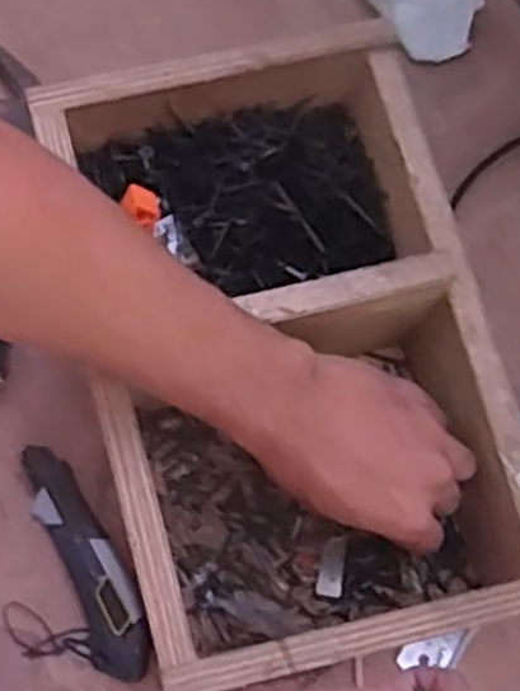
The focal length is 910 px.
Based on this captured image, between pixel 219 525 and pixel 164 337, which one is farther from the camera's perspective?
pixel 219 525

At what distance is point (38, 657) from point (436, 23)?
0.503 m

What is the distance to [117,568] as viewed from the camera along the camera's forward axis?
1.716 ft

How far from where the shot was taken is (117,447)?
45.5cm

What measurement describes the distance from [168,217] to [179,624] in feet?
0.789

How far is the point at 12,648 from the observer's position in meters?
0.518

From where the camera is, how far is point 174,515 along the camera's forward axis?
1.746 feet

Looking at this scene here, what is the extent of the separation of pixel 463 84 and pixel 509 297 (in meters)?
0.161

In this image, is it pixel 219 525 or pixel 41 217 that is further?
pixel 219 525

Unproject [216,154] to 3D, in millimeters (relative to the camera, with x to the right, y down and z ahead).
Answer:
(-27, -112, 553)

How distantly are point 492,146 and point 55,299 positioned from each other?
42.0 cm

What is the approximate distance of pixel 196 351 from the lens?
1.273 feet

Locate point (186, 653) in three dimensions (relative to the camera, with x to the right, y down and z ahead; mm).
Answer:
(-36, 150, 424)

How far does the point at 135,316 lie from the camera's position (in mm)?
368

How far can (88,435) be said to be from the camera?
21.74 inches

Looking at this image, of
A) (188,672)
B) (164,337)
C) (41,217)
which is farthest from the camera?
(188,672)

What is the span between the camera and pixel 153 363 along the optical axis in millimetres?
386

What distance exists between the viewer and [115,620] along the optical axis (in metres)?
0.513

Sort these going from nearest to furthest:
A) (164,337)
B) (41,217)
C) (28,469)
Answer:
(41,217)
(164,337)
(28,469)

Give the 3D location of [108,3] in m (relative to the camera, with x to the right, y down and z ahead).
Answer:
(-0.112, -0.246, 0.683)

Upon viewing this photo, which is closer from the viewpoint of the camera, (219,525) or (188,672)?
(188,672)

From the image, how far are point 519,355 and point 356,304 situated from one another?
0.185 m

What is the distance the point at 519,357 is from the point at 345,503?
0.769ft
